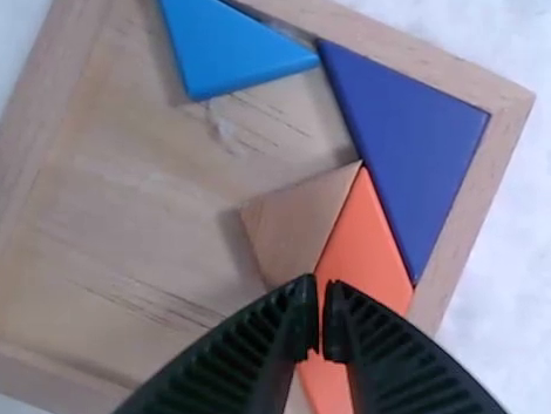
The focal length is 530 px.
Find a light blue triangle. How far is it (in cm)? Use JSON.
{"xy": [218, 39], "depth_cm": 13.3}
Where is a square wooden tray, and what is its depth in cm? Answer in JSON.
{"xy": [426, 62], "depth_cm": 13.7}
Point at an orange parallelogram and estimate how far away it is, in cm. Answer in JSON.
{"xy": [360, 248], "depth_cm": 13.6}
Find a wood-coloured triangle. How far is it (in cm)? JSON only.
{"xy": [291, 226], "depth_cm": 13.4}
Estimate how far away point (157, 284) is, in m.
0.140
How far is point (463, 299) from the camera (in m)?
0.146
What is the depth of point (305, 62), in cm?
13.6
